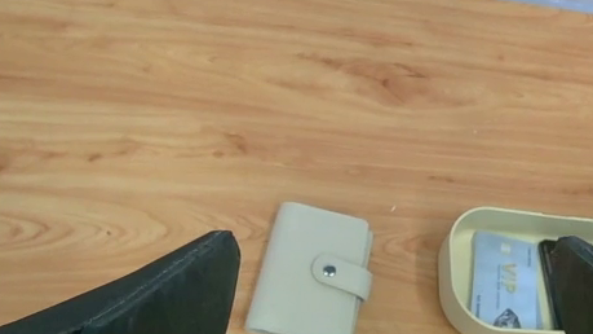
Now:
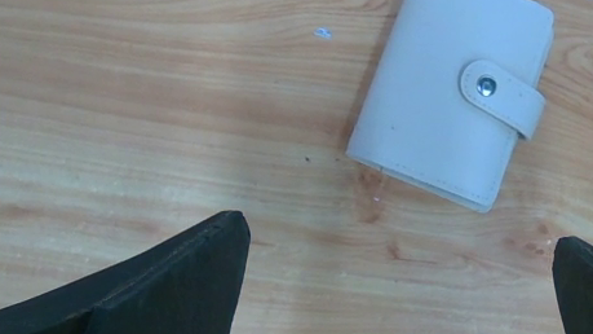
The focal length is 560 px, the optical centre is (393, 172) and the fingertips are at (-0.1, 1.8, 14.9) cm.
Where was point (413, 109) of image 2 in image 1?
[285, 292]
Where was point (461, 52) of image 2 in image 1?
[311, 253]
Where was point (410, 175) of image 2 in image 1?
out of view
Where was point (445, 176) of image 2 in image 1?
[313, 333]
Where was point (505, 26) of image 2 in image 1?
[338, 234]
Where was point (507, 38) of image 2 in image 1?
[339, 240]
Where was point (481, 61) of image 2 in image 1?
[323, 256]
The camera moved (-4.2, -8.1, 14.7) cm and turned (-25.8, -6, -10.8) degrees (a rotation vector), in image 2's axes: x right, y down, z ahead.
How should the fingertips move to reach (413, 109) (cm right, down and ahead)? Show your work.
Same point in image 1: (285, 292)
Lens distortion: small
Without the rotation = (285, 292) rotated by (25.8, 6, 10.8) degrees = (348, 20)
Parallax in y = 20 − 109 = -89 px
Pixels from centre = 20 − 172 = -152 px
Depth = (focal length × move down − pixels from centre × move ahead) / parallax = (560 × (-8.1) − (-152) × 14.7) / (-89) = (-4536 − (-2234.4)) / (-89) = -2301.6 / (-89) = 25.9 cm
Right of the camera = (x − centre x) × depth / focal length = (413 − 393) × 25.9 / 560 = 0.9 cm
Down from the camera = (y − centre y) × depth / focal length = (109 − 172) × 25.9 / 560 = -2.9 cm
From the fingertips = (right, down, depth) − fingertips = (0.9, -2.9, 25.9) − (-0.1, 1.8, 14.9) = (1.0, -4.7, 11.0) cm
Is that point where the fingertips would close? no
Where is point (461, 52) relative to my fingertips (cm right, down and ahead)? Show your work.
Same point in image 1: (311, 253)
Lens distortion: small
Without the rotation = (311, 253) rotated by (25.8, 6, 10.8) degrees = (379, -16)
Parallax in x = 379 − 461 = -82 px
Pixels from centre = 379 − 393 = -14 px
Depth = (focal length × move right − pixels from centre × move ahead) / parallax = (560 × (-4.2) − (-14) × 14.7) / (-82) = (-2352 − (-205.8)) / (-82) = -2146.2 / (-82) = 26.2 cm
Right of the camera = (x − centre x) × depth / focal length = (461 − 393) × 26.2 / 560 = 3.2 cm
Down from the camera = (y − centre y) × depth / focal length = (52 − 172) × 26.2 / 560 = -5.6 cm
From the fingertips = (right, down, depth) − fingertips = (3.2, -5.6, 26.2) − (-0.1, 1.8, 14.9) = (3.3, -7.4, 11.3) cm
Is that point where the fingertips would close? no
